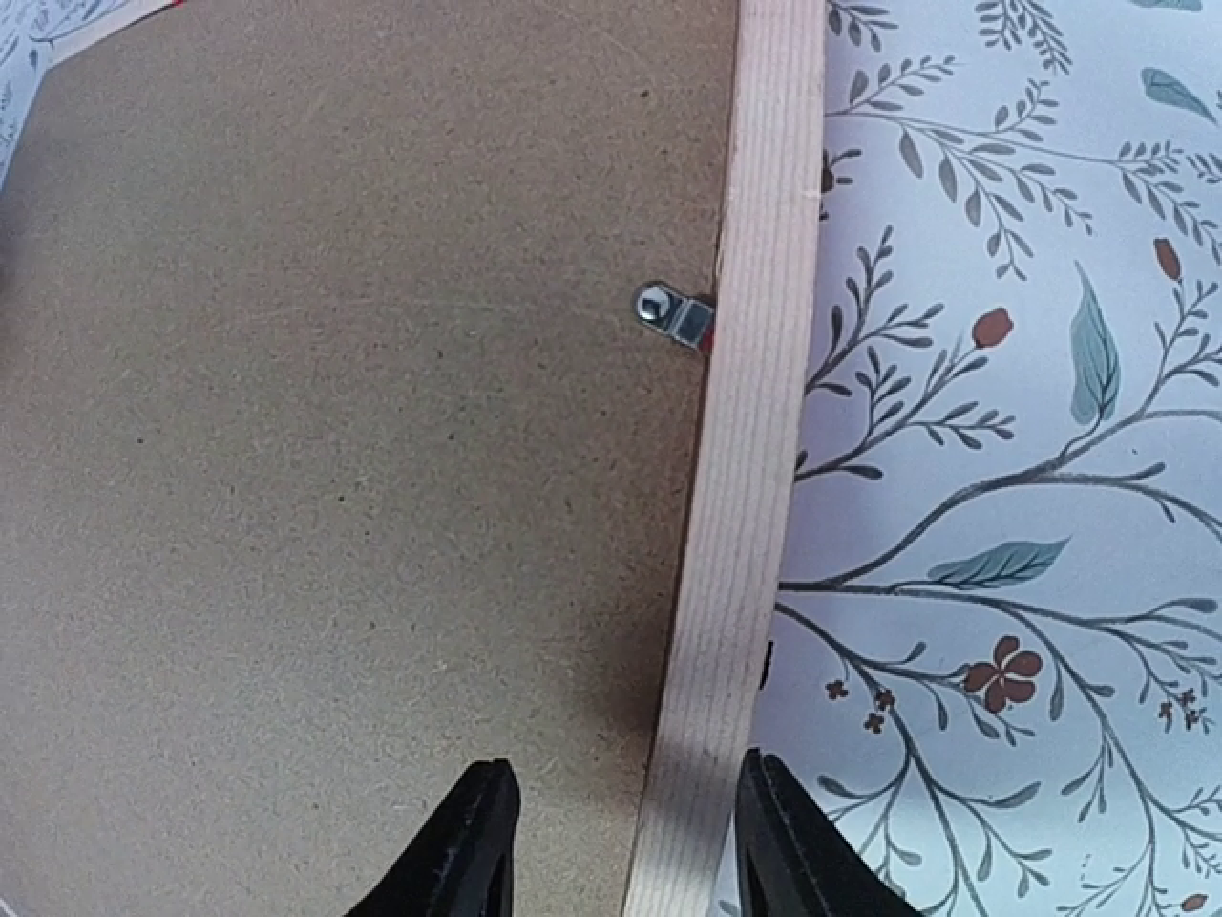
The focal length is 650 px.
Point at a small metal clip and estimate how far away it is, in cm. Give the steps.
Position in the image: (680, 316)
Endpoints: (634, 296), (711, 330)
Apparent size = sqrt((711 - 634)**2 + (330 - 296)**2) = 84 px
Physical size ~ 1.6 cm
Depth = focal length * physical size / apparent size = 650 * 1.6 / 84 = 12.4 cm
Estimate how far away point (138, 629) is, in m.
0.141
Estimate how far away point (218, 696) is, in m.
0.134
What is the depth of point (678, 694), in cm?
10.9
